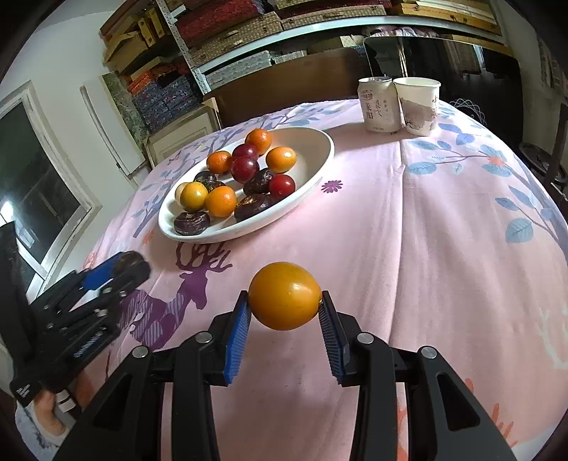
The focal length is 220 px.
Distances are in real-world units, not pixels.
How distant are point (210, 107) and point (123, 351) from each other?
48.90 inches

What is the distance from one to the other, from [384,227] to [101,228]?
148.3cm

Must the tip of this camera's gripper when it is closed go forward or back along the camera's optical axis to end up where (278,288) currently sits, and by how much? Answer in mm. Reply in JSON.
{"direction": "back", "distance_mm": 27}

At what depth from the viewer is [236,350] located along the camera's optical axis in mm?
79

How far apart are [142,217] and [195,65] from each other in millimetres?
1096

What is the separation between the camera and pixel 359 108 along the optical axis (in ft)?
1.286

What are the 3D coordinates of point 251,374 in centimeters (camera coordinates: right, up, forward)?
(-2.4, -9.3, 13.2)

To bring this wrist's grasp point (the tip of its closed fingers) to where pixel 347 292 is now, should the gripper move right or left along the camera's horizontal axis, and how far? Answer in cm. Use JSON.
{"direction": "right", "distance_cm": 4.3}

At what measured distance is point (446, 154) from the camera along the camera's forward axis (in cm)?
20.5

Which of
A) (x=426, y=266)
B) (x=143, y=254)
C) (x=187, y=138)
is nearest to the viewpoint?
(x=426, y=266)

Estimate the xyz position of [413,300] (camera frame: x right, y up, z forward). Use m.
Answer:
(0.087, -0.040, 0.126)

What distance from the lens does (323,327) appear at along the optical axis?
0.100m

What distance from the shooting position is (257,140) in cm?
32.3

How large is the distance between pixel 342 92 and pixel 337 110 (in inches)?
26.79

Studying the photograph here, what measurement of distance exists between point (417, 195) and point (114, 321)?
0.273 m

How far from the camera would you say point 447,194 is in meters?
0.168

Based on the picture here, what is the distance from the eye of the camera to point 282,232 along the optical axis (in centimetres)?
21.8

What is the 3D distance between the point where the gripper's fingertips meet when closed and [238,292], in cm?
7.2

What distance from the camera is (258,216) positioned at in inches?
7.34

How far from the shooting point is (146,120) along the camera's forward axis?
1.206m

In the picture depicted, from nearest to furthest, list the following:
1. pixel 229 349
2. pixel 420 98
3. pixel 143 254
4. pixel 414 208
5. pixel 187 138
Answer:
pixel 229 349, pixel 414 208, pixel 420 98, pixel 143 254, pixel 187 138

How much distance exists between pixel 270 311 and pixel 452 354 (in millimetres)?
115

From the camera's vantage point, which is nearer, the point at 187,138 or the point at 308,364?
the point at 308,364

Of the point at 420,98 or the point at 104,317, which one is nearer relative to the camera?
the point at 104,317

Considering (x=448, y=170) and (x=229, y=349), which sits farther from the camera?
(x=448, y=170)

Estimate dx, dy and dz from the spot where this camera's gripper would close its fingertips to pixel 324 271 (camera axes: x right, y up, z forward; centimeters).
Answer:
(3.0, 1.3, 4.2)

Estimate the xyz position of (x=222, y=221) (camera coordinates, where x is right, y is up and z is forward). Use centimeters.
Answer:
(-7.4, 2.4, 25.0)
